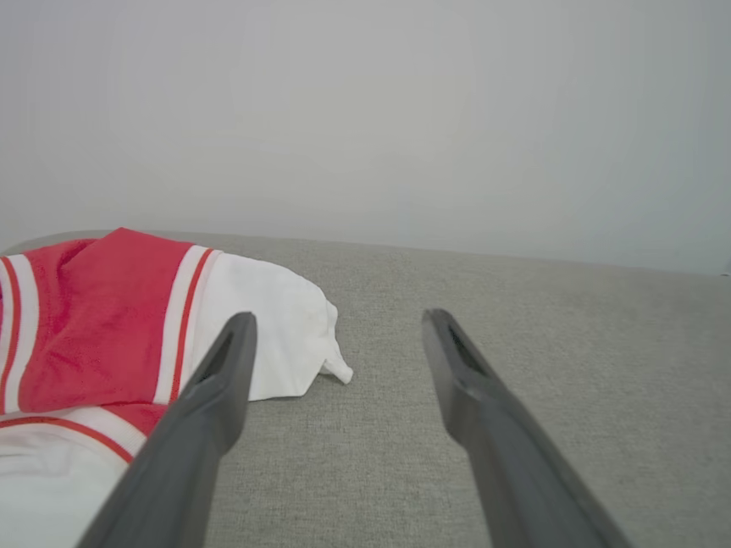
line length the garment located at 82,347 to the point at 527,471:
0.22 m.
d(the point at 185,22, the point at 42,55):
0.17 m.
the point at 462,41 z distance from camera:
0.46 m.
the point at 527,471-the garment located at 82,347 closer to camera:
The point at 527,471.
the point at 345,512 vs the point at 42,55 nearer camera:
The point at 345,512.
